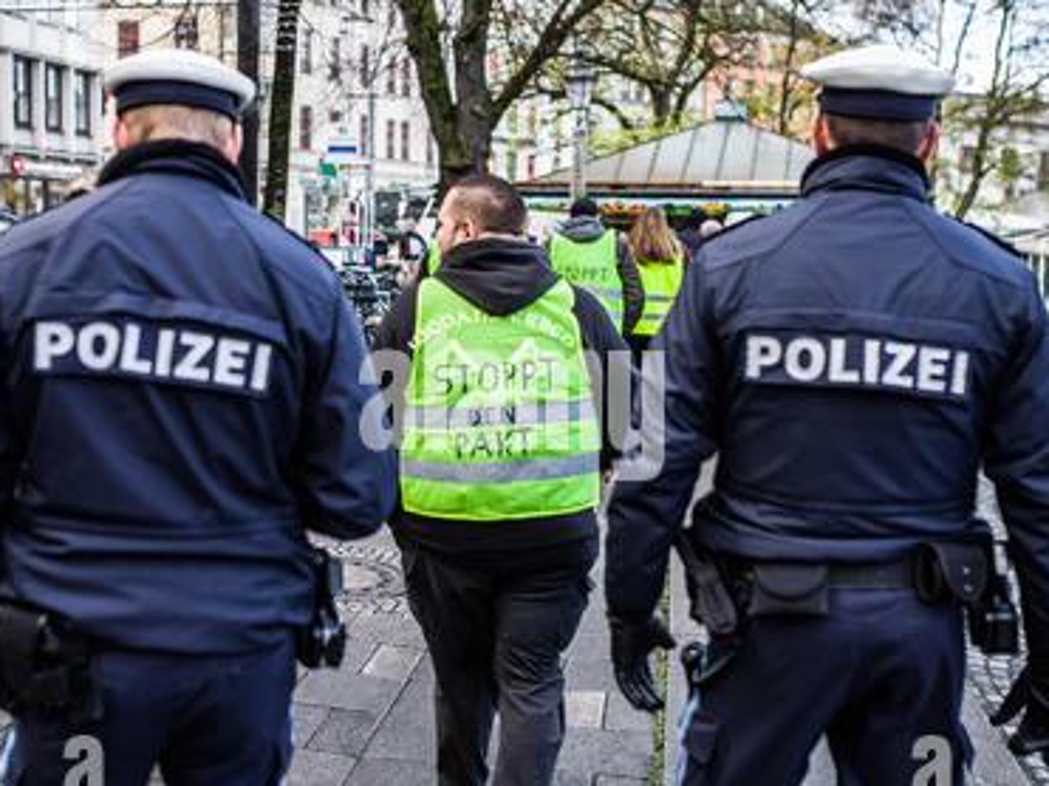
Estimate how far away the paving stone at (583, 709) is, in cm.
511.3
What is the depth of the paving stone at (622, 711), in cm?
496.9
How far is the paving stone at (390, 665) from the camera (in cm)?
566.8
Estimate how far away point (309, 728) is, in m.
4.904
